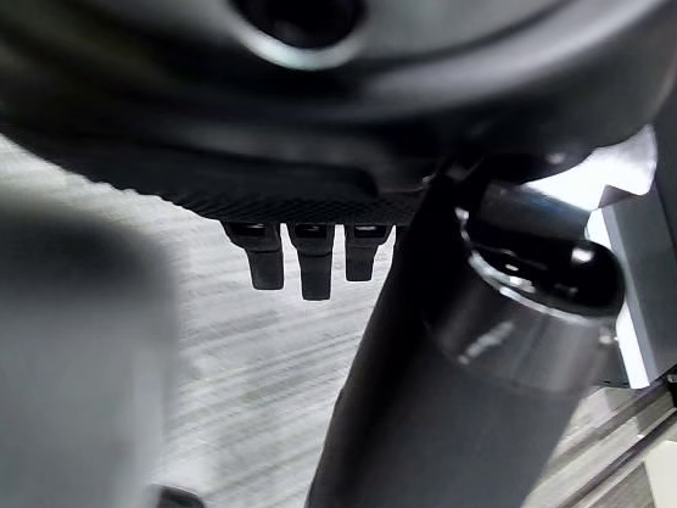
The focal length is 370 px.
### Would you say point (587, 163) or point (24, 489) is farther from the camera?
point (24, 489)

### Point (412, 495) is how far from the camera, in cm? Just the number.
7.0

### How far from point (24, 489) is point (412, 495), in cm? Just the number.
19.4

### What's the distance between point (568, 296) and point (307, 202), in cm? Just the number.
5.4

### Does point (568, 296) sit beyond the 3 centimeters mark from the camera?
Yes

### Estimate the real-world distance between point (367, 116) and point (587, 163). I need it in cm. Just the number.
4.0

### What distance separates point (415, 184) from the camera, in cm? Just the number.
6.8

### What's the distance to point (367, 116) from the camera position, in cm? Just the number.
6.1

